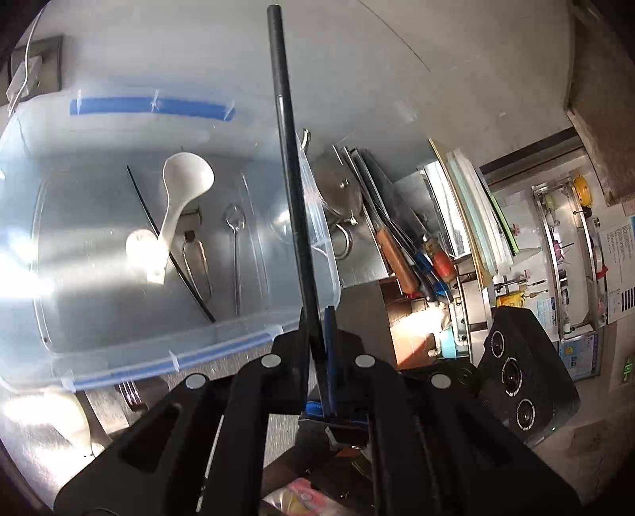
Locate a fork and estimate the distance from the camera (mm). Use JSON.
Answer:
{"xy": [129, 393], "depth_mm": 203}

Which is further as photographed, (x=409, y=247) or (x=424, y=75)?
(x=409, y=247)

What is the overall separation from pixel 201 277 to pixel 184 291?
0.033 meters

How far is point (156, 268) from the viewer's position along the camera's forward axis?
27.6 cm

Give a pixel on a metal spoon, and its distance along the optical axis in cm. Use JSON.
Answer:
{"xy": [236, 238], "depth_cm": 37.0}

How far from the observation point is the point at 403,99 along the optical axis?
0.341 m

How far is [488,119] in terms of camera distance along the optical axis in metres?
0.406

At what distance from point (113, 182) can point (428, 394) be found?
399mm

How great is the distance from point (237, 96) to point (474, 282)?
2.069 m

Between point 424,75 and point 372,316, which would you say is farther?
point 372,316

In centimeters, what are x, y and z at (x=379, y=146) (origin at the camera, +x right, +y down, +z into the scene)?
(13.3, -23.1, 47.6)

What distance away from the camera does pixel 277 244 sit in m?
0.405

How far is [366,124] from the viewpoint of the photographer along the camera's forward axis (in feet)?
1.311

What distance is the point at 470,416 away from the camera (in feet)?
0.158

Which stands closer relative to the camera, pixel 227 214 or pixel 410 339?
pixel 227 214

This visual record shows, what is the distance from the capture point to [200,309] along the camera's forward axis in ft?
1.017

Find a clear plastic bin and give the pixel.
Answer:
(314, 222)

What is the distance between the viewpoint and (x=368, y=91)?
315mm

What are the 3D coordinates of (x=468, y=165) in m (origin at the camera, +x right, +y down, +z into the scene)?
(0.318, -0.187, 0.416)

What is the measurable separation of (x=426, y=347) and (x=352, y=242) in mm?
2279

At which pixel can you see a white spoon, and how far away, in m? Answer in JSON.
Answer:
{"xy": [181, 187], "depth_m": 0.318}

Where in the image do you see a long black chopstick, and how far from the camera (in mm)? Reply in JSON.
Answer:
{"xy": [292, 179], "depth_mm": 87}
